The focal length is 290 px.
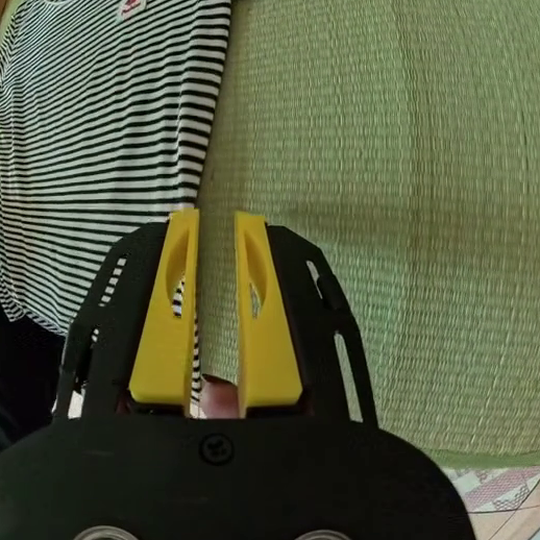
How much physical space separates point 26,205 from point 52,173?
0.331 ft

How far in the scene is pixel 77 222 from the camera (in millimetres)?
301

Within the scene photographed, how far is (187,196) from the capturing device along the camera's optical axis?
0.223 meters

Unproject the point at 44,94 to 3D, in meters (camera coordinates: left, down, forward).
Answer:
(0.357, -0.273, 0.313)

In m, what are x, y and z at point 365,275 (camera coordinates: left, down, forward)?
(-0.065, 0.005, 0.197)

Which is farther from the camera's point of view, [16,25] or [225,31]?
[16,25]

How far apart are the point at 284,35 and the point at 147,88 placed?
0.146 meters

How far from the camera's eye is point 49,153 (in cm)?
31.6

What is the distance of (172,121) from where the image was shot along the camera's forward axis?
0.231 m

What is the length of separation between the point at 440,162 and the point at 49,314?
50.1cm

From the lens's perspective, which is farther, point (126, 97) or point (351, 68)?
point (126, 97)

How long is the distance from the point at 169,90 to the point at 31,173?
1.012ft

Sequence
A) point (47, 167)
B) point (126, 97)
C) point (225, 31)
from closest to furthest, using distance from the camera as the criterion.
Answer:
point (225, 31) < point (126, 97) < point (47, 167)

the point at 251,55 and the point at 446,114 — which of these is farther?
the point at 251,55

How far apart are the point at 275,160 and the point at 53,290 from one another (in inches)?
14.20

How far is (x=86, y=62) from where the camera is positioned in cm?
26.7

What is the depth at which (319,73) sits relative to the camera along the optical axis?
0.602 ft

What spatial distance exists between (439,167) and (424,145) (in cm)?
1.7

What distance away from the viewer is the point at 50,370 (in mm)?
518

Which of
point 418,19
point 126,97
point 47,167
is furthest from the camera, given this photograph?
point 47,167

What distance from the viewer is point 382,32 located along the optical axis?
0.157 meters

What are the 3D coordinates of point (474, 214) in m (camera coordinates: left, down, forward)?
(-0.134, -0.030, 0.164)

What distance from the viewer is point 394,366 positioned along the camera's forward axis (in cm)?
19.9
